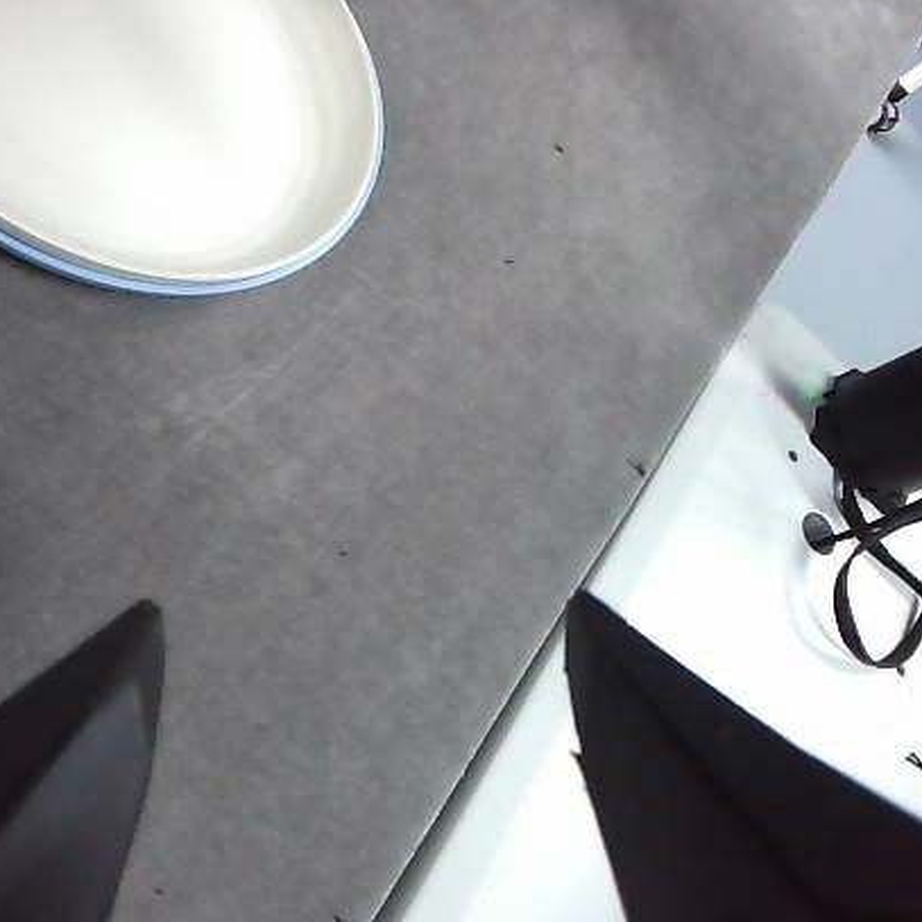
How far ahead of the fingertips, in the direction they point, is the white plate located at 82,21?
12.1 inches
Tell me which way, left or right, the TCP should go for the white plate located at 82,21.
left
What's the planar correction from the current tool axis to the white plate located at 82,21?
4.3 inches left / 2.4 inches up
